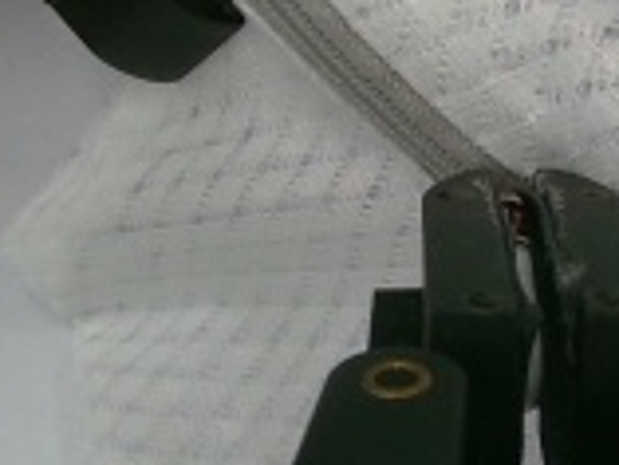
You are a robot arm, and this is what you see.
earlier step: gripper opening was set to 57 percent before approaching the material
The spot at (104, 459) or the grey zipper strip located at (321, 45), farther from camera?

The spot at (104, 459).

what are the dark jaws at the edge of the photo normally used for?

gripping and holding things

So how far away from us is the spot at (128, 297) in this picture?

160 mm.

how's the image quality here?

it's pretty blurry and low-res, with soft, muted lighting.

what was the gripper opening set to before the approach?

it was set to 57 percent.

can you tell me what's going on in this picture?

a dark gripper is up close to some whitish patterned material with a grey strip running diagonally across it.

Guess how far the spot at (274, 277) is from the lens.

134 mm.

